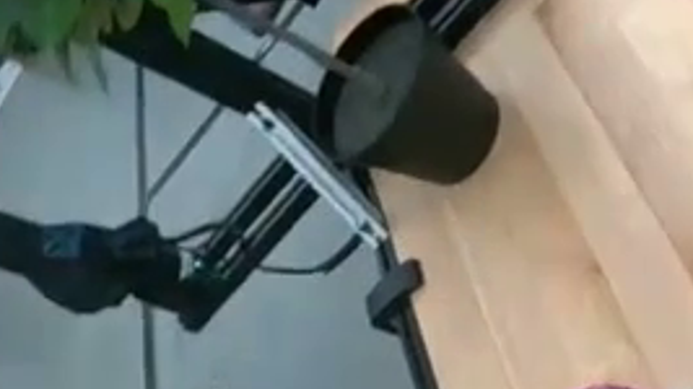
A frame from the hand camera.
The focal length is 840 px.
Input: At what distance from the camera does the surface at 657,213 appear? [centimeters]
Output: 48.5 centimeters.
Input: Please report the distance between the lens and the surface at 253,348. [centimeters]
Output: 238.4 centimeters.
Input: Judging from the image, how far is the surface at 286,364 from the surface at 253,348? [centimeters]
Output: 19.9 centimeters.
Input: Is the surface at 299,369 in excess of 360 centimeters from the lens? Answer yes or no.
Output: No.
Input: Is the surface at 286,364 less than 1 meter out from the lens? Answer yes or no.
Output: No.
